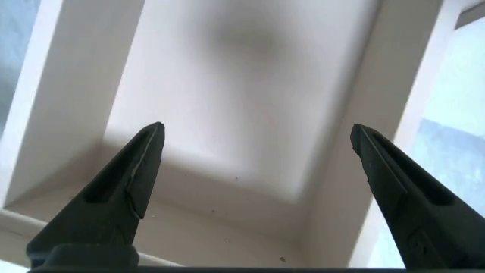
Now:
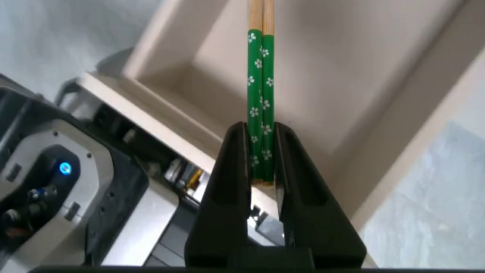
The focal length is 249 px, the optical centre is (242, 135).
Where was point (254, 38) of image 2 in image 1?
moved
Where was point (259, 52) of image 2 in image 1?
moved
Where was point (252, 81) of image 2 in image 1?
moved
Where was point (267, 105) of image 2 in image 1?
moved
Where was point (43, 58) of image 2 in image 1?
out of view
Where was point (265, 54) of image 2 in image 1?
moved
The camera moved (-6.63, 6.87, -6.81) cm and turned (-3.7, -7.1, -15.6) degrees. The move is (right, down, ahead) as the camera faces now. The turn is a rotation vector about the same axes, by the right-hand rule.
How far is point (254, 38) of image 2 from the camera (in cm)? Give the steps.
Match in image 1: it moved, so can't triangulate
Estimated depth ≈ 12.4 cm
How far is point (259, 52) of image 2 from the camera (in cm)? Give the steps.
Match in image 1: it moved, so can't triangulate
Estimated depth ≈ 12.3 cm
